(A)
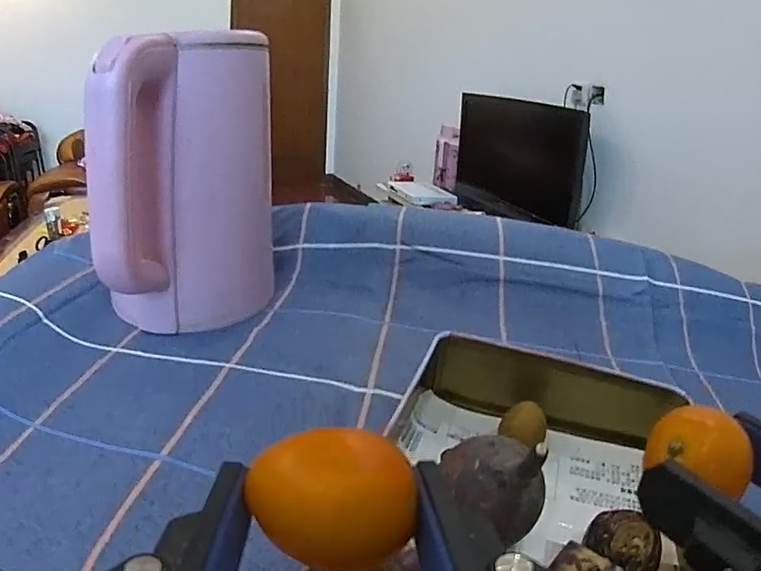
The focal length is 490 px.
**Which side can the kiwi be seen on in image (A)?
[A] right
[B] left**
[A] right

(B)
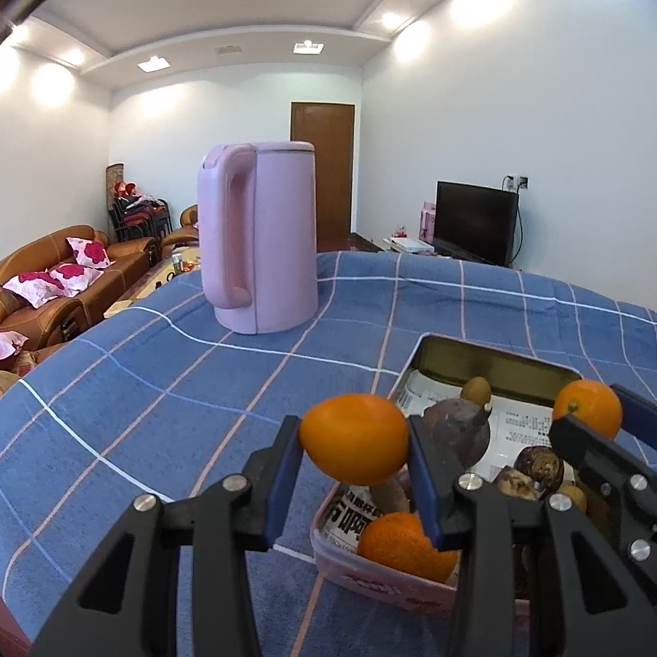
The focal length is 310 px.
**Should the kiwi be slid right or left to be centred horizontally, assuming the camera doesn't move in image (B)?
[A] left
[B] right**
[A] left

